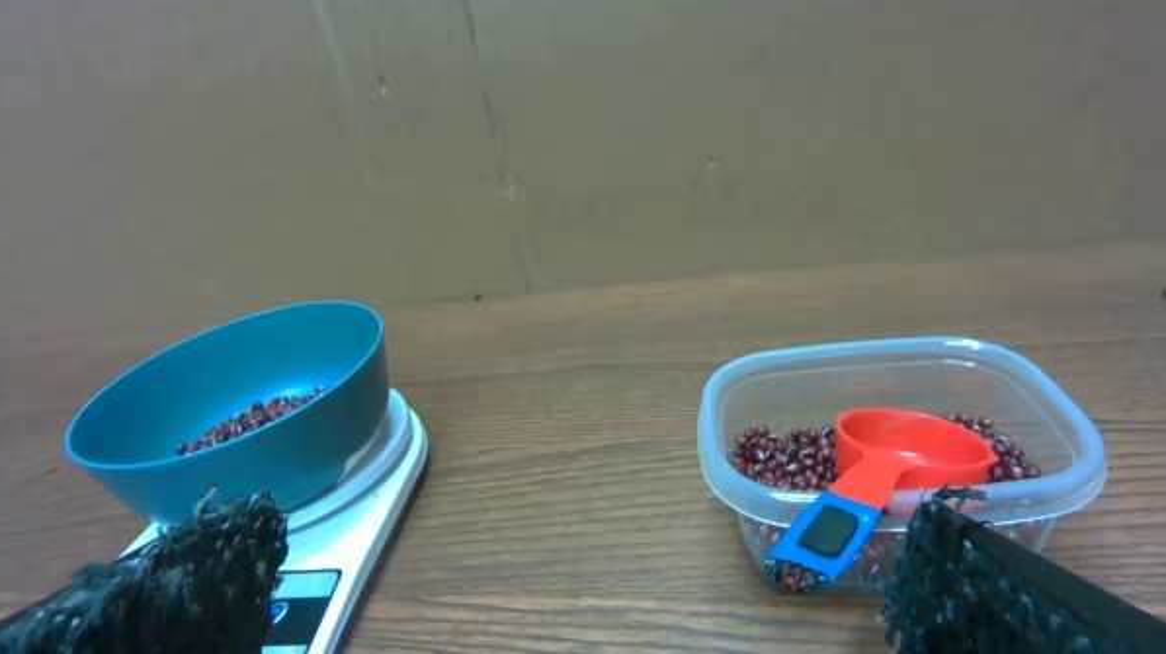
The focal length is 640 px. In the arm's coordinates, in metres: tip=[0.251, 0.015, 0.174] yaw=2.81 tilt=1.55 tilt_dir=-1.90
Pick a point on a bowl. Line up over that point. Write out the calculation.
Bowl: pixel (227, 407)
Going straight down, the gripper lands: below the image
Gap right in the image: about -0.276 m
Gap up in the image: about 0.279 m
Image right, in the arm's axes = (cos(yaw), sin(yaw)) = (cos(2.81), sin(2.81)) = (-0.946, 0.326)
Image up, in the arm's axes = (-sin(yaw), cos(yaw)) = (-0.326, -0.946)
Move = gap right * image right + gap up * image up = -0.276 * (-0.946, 0.326) + 0.279 * (-0.326, -0.946) = (0.170, -0.354) m
New position = tip + move = (0.251, 0.015) + (0.170, -0.354) = (0.421, -0.339) m
Length of the move = sqrt(0.170^2 + (-0.354)^2) = 0.393 m
Lined up already (within 0.02 m)? 0.393 >= 0.02, so no
